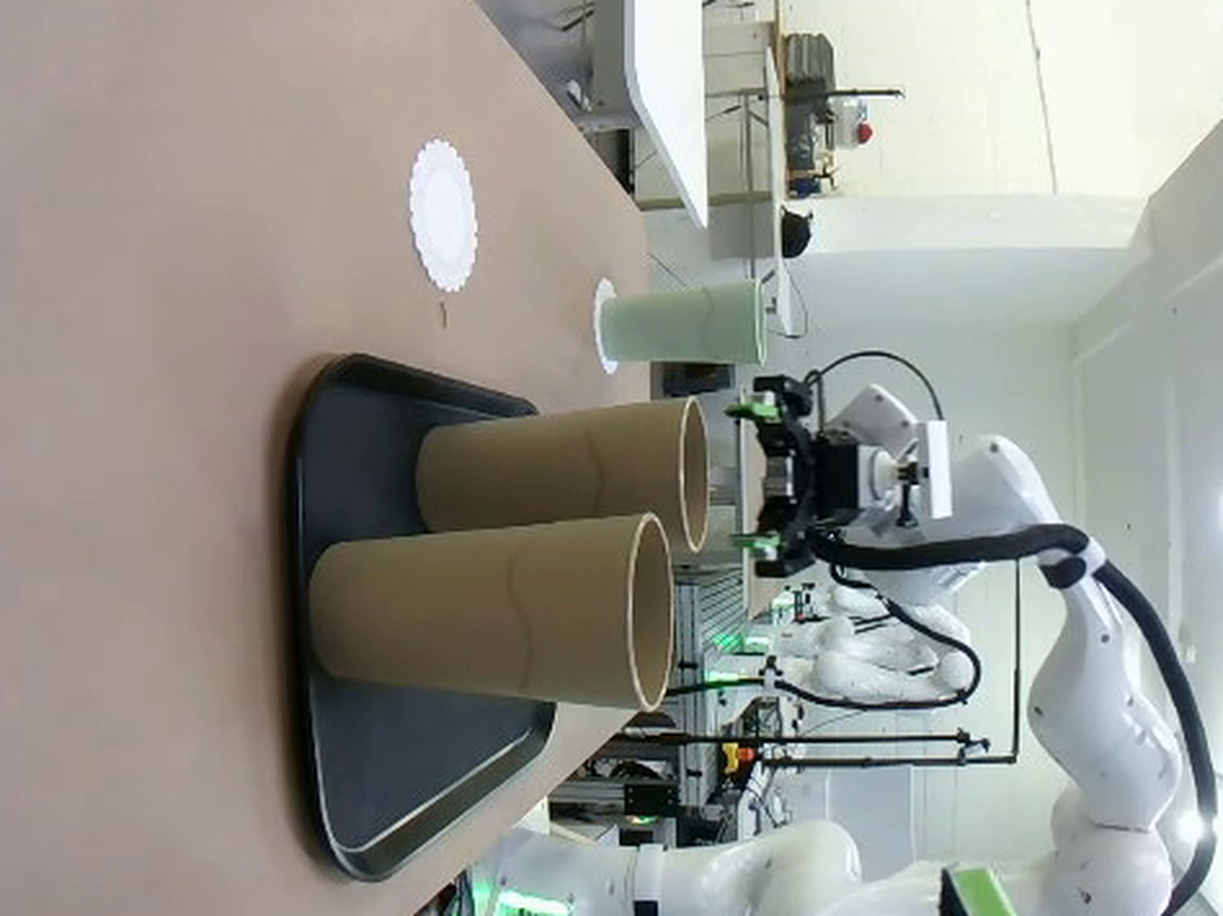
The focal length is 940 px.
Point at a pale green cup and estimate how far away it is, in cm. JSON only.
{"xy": [685, 321], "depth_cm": 89.2}
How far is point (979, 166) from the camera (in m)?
3.874
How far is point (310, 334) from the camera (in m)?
0.405
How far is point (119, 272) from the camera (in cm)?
27.3
